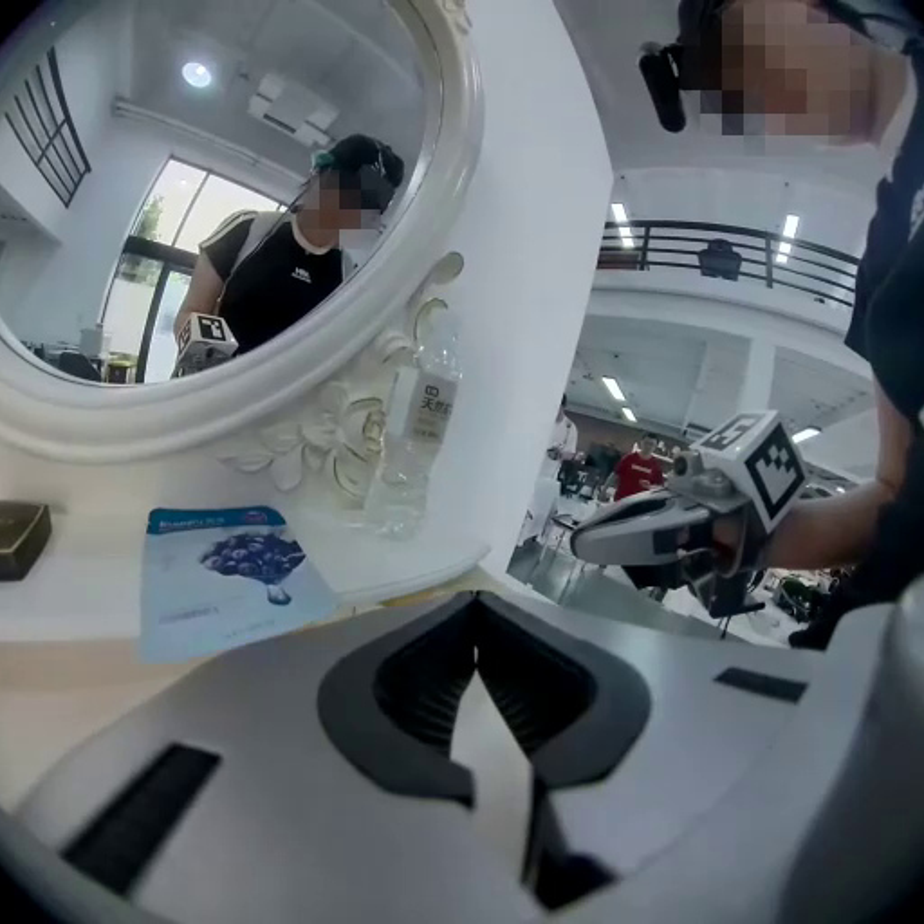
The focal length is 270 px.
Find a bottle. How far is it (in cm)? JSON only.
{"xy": [426, 383], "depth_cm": 23.5}
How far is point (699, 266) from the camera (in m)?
2.054
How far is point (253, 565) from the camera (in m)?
0.150
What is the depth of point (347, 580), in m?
0.184
